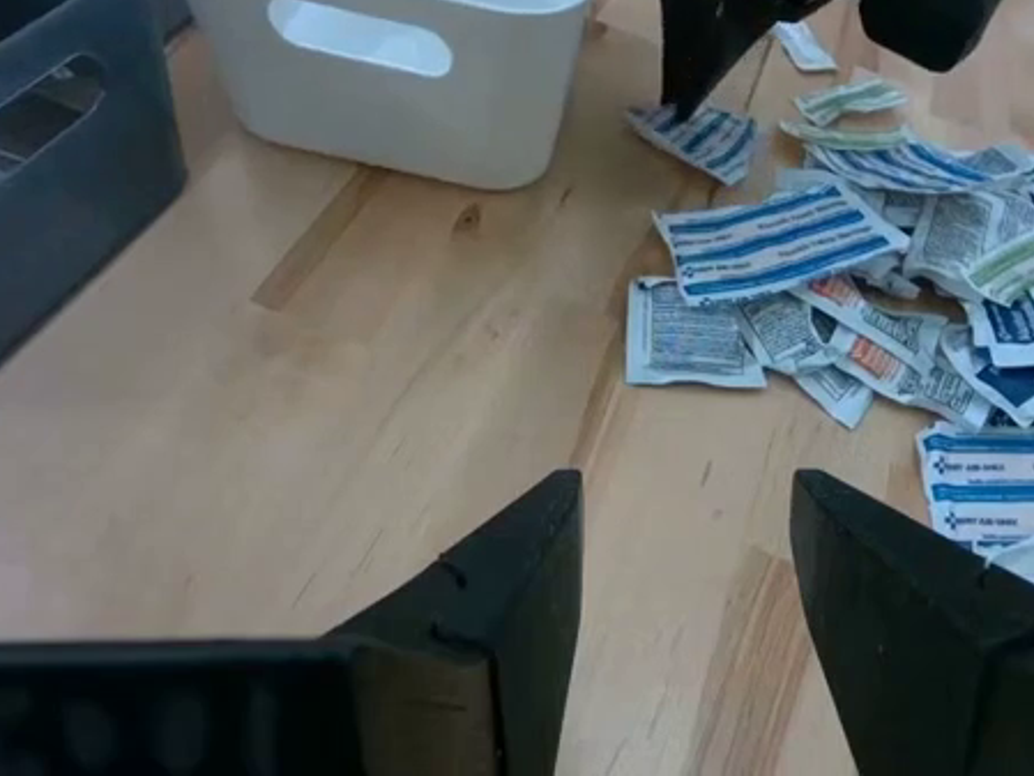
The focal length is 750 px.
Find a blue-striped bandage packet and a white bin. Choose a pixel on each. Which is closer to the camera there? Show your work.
Blue-striped bandage packet: at (749, 249), depth ≈ 27.7 cm
White bin: at (447, 42), depth ≈ 22.1 cm
Depths: 22.1 < 27.7
Closer: white bin
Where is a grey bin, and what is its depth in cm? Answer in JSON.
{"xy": [24, 192], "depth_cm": 18.8}
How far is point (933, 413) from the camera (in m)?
0.261
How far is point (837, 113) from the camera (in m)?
0.355
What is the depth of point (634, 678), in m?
0.190
